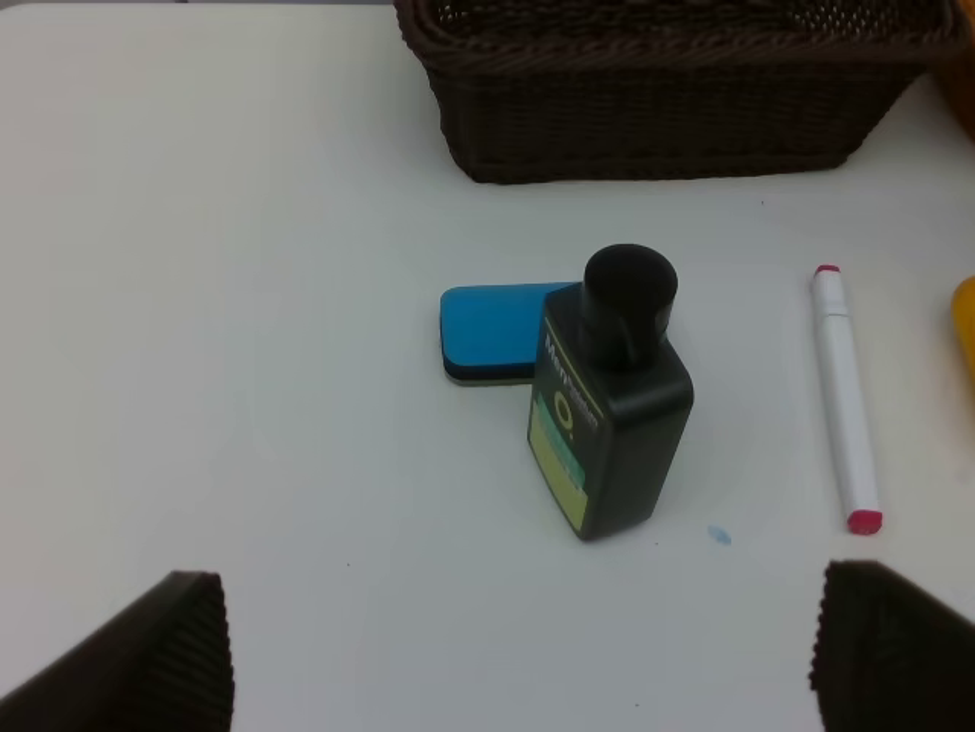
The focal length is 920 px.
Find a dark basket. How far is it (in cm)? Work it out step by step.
Pixel: (553, 90)
Opposite edges: (434, 91), (901, 91)
Apparent size = 901 − 434 = 467 px
Real size ≈ 24.6 cm
Distance = focal length × real size ÷ apparent size = 920 × 24.6 ÷ 467 = 48.5 cm
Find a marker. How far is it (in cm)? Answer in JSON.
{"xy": [834, 331], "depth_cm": 46.2}
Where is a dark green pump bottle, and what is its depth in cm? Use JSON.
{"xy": [614, 389], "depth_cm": 32.4}
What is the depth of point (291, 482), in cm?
41.0
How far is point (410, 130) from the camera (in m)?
0.547
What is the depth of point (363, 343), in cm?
45.6
